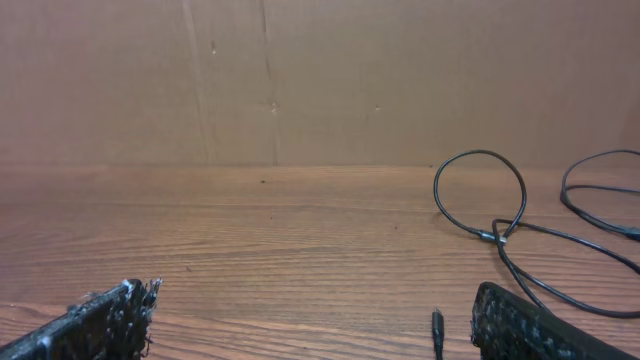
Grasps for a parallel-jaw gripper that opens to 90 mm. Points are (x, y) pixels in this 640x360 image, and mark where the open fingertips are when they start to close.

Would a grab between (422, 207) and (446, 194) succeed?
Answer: No

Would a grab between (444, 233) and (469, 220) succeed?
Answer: Yes

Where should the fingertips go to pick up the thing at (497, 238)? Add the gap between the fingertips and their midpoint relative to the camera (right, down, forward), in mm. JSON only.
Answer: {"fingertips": [[465, 240], [480, 224]], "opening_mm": 46, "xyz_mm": [200, 70, 415]}

